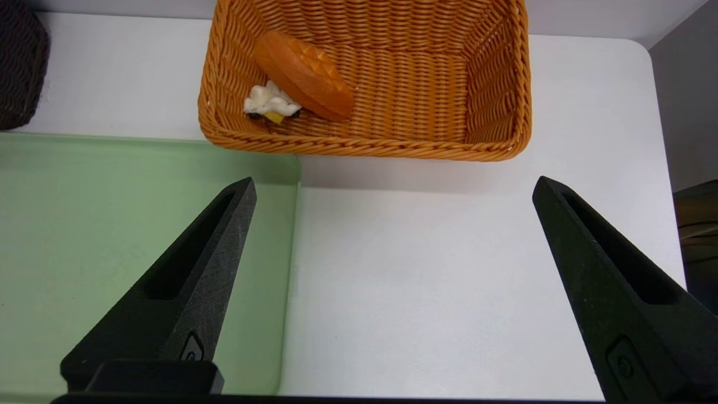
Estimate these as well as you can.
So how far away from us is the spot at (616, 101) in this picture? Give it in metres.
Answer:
0.426 metres.
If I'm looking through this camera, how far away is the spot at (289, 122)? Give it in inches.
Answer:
15.9 inches.
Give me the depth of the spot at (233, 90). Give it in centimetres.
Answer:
36.0 centimetres.
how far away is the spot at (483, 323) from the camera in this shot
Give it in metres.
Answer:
0.361 metres.
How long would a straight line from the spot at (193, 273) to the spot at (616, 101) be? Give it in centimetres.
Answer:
50.2 centimetres.
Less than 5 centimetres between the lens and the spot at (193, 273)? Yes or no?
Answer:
No.
